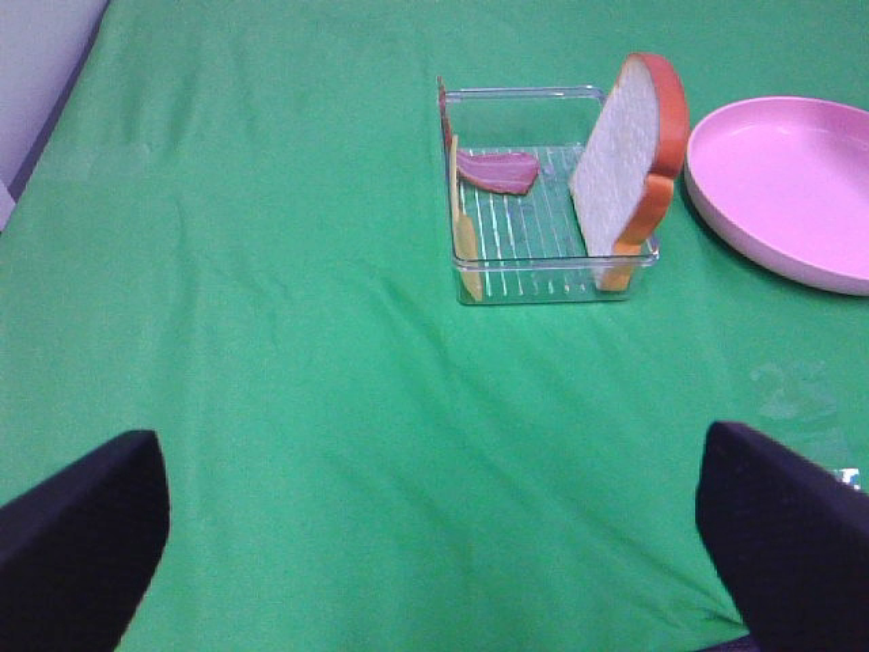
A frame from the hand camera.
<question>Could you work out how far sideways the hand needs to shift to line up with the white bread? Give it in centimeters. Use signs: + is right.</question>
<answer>12.8</answer>
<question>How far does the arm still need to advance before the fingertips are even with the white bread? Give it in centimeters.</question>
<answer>31.8</answer>
